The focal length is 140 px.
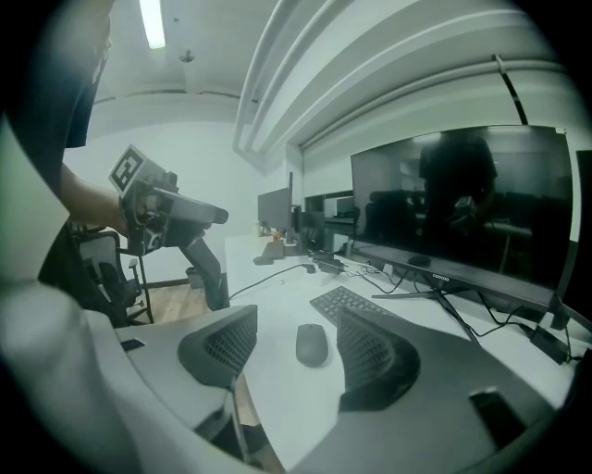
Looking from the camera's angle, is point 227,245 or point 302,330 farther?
point 227,245

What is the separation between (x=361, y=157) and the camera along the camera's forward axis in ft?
1.347

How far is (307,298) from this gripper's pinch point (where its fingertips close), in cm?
33.8

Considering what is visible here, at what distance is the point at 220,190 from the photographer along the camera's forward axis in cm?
187.1

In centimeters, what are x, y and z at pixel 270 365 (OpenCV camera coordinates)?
(-4.9, 23.4, 20.1)

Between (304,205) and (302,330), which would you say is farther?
(304,205)

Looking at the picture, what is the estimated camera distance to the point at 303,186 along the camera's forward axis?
1.571m

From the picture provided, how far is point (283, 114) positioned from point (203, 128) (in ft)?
4.761

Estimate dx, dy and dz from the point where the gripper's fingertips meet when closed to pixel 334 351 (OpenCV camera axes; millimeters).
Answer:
(80, 171, 119)

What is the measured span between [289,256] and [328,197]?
772mm

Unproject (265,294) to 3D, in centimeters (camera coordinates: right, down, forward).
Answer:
(-10.7, 19.0, 43.9)

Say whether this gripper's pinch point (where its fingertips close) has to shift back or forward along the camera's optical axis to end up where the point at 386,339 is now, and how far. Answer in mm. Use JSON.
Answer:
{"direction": "back", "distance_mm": 50}

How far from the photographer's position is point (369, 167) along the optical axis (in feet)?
1.290

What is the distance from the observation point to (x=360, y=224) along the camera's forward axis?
1.540 feet

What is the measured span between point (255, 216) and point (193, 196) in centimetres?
97.5

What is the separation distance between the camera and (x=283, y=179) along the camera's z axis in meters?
1.534

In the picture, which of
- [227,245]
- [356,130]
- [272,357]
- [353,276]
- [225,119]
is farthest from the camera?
[225,119]

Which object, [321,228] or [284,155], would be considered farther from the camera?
[284,155]

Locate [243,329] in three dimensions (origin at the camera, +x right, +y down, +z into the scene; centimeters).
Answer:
(-4.1, 7.0, 9.3)

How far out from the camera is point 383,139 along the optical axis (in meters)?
0.693

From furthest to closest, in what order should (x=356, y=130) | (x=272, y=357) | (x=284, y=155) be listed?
(x=284, y=155)
(x=356, y=130)
(x=272, y=357)

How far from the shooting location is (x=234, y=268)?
2.165ft

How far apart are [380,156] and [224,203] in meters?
2.077

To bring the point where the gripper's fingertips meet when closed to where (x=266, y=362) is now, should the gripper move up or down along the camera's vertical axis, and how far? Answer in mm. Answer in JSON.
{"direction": "down", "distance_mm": 180}

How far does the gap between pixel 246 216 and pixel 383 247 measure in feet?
6.647

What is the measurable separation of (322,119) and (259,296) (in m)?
1.344

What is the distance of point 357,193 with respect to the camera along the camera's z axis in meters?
0.456
